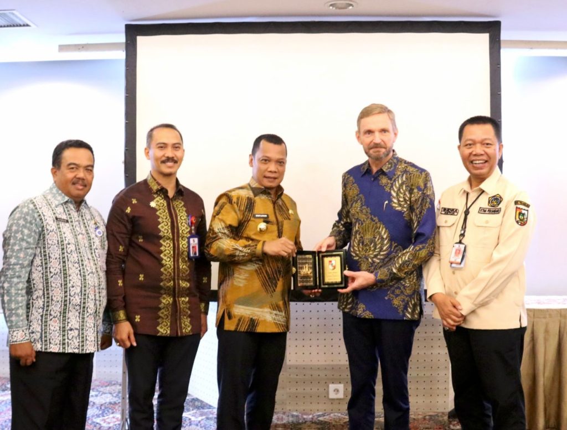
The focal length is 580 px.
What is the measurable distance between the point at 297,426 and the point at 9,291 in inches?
98.0

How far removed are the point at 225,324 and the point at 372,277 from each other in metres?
0.80

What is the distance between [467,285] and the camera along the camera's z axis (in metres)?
2.74

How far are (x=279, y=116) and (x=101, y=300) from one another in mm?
1959

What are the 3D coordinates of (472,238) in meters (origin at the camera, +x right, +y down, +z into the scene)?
(0.92, 0.11, 2.81)

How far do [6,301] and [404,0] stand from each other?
303cm

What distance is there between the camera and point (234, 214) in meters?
3.03

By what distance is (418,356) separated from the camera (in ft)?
14.3

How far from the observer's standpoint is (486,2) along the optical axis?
383 cm

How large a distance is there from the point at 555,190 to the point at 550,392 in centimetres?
189

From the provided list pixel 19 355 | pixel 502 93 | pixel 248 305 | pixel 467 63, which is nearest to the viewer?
pixel 19 355

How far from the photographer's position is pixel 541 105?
509cm

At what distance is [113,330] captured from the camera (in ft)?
9.46

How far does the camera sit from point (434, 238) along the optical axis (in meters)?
2.95

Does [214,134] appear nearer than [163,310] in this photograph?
No

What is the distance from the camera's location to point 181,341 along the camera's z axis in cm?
294

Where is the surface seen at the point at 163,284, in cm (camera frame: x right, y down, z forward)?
(-60, 35, 289)

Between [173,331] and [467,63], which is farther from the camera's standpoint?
[467,63]

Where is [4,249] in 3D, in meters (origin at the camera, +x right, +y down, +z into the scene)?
(-1.26, 0.16, 2.60)

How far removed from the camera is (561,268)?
5078 millimetres

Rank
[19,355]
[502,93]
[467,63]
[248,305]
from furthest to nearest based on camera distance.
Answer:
1. [502,93]
2. [467,63]
3. [248,305]
4. [19,355]

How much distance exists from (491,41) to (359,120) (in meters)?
1.65

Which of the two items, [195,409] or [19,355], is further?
[195,409]
